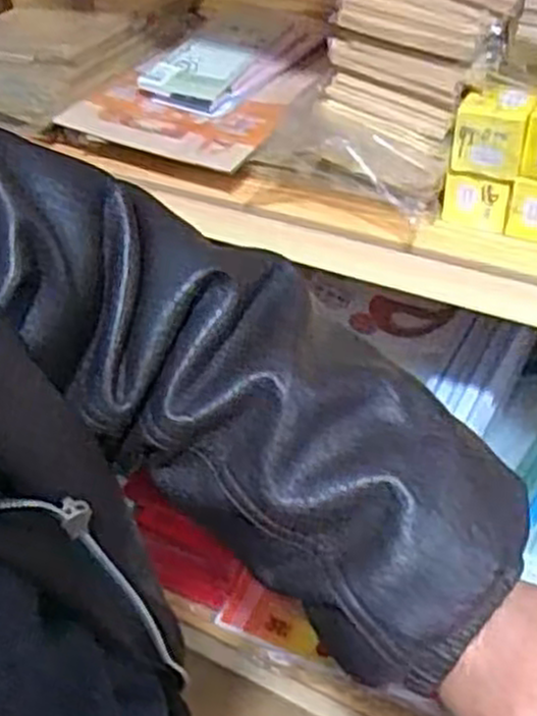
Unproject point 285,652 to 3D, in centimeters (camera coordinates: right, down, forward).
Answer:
(2.6, 45.8, 128.2)

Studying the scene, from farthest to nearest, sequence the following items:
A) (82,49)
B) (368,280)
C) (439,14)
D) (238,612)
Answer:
(238,612), (82,49), (368,280), (439,14)

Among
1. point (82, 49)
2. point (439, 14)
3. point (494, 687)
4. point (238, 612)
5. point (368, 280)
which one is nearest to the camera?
point (494, 687)

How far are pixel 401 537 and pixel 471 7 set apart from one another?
428mm

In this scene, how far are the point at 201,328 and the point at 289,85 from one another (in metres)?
0.492

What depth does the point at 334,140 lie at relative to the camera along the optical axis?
66.3cm

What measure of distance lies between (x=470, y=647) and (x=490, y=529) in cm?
5.0

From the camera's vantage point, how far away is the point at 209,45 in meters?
0.838

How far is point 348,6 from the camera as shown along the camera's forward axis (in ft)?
2.079

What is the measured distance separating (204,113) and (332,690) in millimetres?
889

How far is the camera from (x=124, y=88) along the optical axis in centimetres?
79.9

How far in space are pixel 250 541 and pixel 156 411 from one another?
0.075 metres

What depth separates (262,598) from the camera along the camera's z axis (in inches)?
52.04

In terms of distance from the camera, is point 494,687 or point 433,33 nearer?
point 494,687

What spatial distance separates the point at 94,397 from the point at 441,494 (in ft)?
0.503

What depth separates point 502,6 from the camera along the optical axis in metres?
0.583

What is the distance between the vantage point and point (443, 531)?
0.348 m

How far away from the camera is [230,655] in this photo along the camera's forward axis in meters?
1.273

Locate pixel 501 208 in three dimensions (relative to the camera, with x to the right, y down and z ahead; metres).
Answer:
(0.186, -0.120, 0.652)

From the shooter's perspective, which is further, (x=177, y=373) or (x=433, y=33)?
(x=433, y=33)

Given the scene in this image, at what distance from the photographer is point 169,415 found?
345mm

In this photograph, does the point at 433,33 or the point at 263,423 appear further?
the point at 433,33

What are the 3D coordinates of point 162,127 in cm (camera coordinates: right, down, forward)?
(-10.0, -21.8, 76.0)
